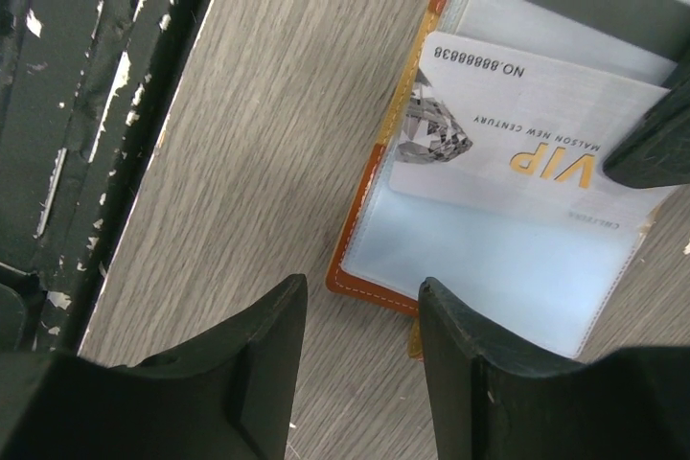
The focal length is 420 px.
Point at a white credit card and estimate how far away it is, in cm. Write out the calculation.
Position in the image: (520, 117)
Edges: (521, 216), (556, 60)
Span in the image = sqrt((556 - 521)^2 + (216 - 60)^2) = 160 px
Actual span ≈ 4.8 cm
Distance = focal length * actual span / span in the image = 420 * 4.8 / 160 = 12.6 cm
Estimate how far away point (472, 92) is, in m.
0.123
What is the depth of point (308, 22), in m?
0.131
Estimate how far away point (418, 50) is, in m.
0.130
